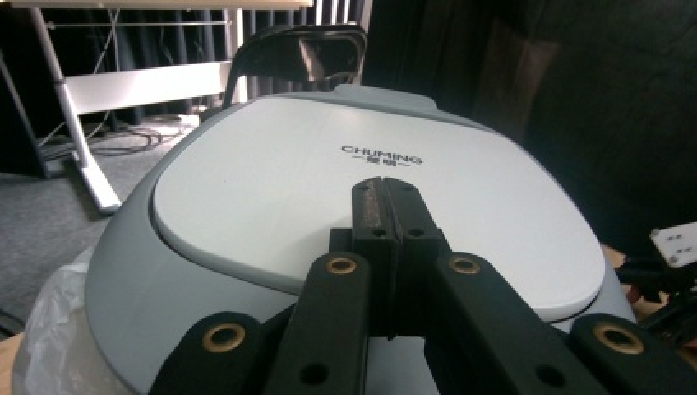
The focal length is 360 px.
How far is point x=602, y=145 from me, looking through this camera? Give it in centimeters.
117.3 cm

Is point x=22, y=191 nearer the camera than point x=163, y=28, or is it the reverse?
point x=22, y=191

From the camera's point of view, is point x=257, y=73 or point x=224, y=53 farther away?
point x=224, y=53

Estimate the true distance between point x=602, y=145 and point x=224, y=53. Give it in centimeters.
173.6 cm

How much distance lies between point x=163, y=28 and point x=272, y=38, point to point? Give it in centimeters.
115.0 cm

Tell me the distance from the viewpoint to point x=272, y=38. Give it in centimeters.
81.2 cm

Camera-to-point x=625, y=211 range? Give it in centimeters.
118.3 cm

